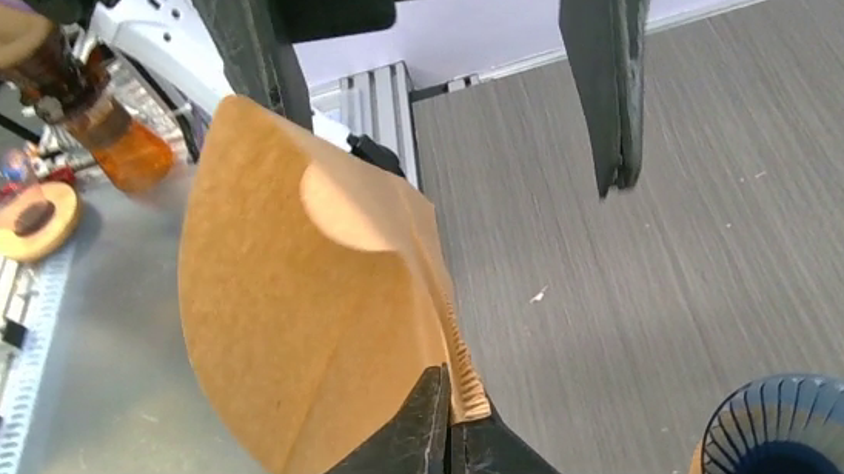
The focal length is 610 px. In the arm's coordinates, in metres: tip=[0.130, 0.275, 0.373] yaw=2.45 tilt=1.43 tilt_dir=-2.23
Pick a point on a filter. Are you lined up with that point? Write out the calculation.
Filter: pixel (813, 428)
Where the gripper would land if lowered vertically: (449, 384)
Gap right in the image ≈ 0.141 m
Gap up in the image ≈ 0.048 m (as if seen from straight overhead; perspective puts the point's pixel below the landing spot)
Image right, in the arm's axes = (cos(yaw), sin(yaw)) = (cos(2.45), sin(2.45)) = (-0.770, 0.638)
Image up, in the arm's axes = (-sin(yaw), cos(yaw)) = (-0.638, -0.770)
Move = gap right × image right + gap up × image up = 0.141 × (-0.770, 0.638) + 0.048 × (-0.638, -0.770) = (-0.139, 0.053) m
Target = tip + move = (0.130, 0.275) + (-0.139, 0.053) = (-0.009, 0.328) m
Distance to move = √((-0.139)² + 0.053²) = 0.149 m
Lined up (within 0.02 m)? 0.149 ≥ 0.02, so no
